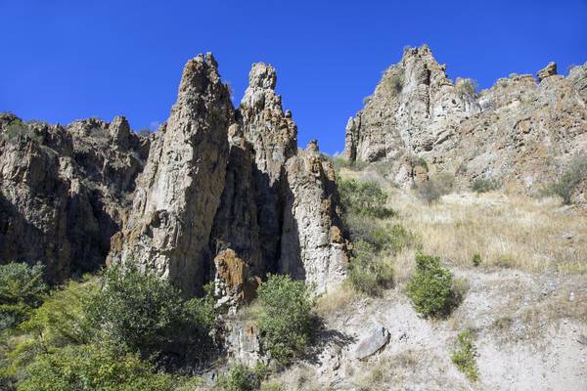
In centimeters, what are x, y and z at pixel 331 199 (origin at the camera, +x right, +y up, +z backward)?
(148, -17, -1705)

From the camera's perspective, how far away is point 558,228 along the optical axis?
1658 cm

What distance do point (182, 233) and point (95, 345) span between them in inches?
156

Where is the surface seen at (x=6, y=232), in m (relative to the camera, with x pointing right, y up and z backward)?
(-14.68, -1.88, -22.17)

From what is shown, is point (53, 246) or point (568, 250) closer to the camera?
point (568, 250)

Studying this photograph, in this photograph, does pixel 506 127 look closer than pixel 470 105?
Yes

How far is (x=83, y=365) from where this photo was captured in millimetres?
8109

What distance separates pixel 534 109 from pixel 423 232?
50.7 ft

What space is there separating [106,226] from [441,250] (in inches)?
969

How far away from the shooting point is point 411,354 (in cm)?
1116

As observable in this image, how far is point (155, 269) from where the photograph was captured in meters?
12.2

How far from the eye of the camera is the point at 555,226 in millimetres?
16812

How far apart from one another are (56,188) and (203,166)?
15904 millimetres

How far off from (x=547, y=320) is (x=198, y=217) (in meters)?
10.0

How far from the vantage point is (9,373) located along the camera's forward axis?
10539mm

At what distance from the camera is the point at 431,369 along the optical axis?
10.5 meters

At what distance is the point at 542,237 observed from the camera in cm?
1563

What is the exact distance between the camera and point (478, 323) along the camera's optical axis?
11391 millimetres

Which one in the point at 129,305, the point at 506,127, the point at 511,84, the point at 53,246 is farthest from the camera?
the point at 511,84

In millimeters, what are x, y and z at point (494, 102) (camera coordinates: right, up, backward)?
(15775, 7331, -34031)

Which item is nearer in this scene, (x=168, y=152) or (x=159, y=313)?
(x=159, y=313)

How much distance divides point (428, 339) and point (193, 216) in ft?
25.1

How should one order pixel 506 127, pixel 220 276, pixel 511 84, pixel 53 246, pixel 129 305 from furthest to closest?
pixel 511 84
pixel 506 127
pixel 53 246
pixel 220 276
pixel 129 305
